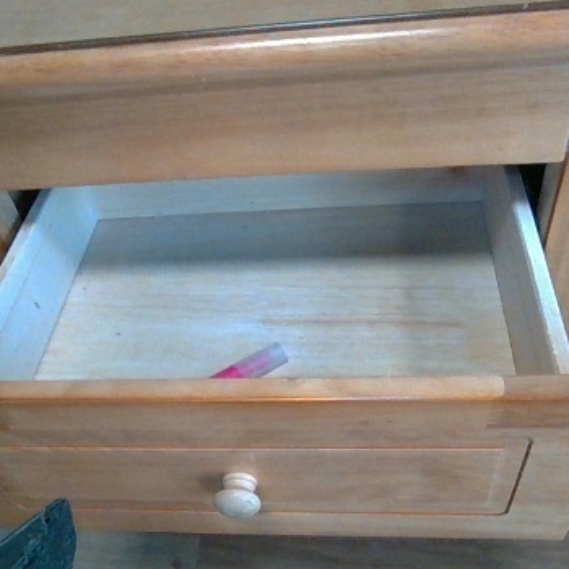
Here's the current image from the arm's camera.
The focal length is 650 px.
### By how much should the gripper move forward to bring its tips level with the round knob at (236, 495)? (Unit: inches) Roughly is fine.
7in

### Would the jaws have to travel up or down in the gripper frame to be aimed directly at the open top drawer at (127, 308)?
Down

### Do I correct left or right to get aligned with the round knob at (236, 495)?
Left

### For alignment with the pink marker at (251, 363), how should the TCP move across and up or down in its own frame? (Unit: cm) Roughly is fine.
3cm left, 15cm down

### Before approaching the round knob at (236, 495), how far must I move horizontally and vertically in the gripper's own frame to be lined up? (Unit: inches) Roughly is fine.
1in left, 6in down

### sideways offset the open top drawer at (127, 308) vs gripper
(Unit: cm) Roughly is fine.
13cm left

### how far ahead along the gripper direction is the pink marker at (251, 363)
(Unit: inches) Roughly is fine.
13in

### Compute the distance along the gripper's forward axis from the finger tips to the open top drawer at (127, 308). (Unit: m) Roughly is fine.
0.39m

